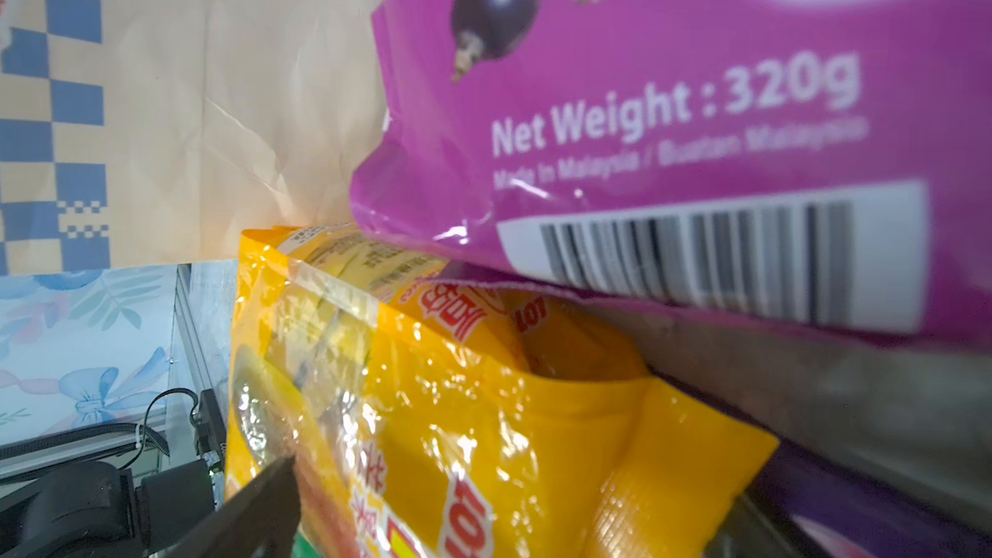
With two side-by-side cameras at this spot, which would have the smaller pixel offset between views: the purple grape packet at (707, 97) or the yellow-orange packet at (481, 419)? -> The yellow-orange packet
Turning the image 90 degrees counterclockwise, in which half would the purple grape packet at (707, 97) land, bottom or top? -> Top
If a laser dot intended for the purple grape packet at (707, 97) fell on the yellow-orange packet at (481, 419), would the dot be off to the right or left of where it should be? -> Left
